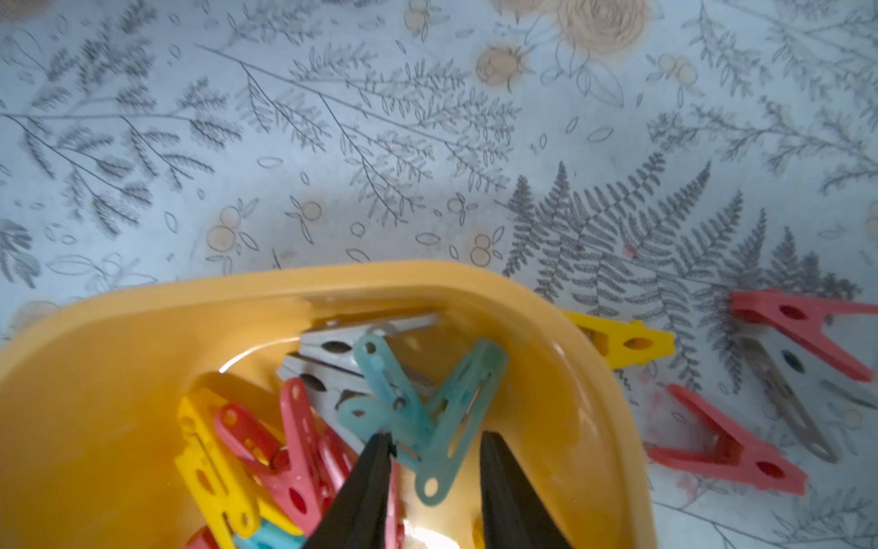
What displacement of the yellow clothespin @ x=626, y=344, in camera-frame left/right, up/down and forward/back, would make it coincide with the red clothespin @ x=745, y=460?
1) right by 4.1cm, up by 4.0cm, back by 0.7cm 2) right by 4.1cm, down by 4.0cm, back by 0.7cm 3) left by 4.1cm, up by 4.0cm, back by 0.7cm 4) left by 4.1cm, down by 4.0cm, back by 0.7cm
2)
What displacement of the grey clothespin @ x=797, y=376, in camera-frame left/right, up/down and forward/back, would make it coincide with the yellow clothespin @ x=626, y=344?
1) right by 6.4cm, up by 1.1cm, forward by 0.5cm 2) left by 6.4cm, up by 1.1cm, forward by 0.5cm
2)
